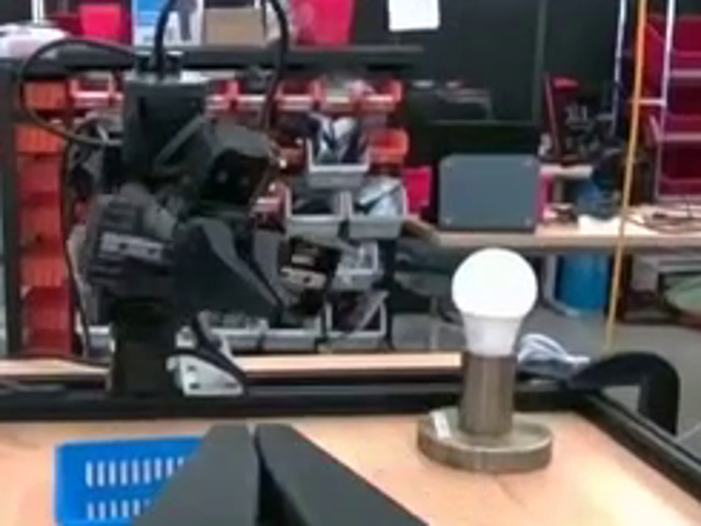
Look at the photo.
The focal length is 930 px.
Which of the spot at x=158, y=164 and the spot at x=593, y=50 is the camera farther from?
Between the spot at x=158, y=164 and the spot at x=593, y=50, the more distant from the lens is the spot at x=593, y=50.

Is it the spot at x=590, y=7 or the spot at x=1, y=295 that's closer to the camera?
Measured from the camera, the closer of the spot at x=590, y=7 and the spot at x=1, y=295 is the spot at x=1, y=295.

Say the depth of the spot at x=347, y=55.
As far as I can tell, the spot at x=347, y=55 is 2.29 m from the camera.

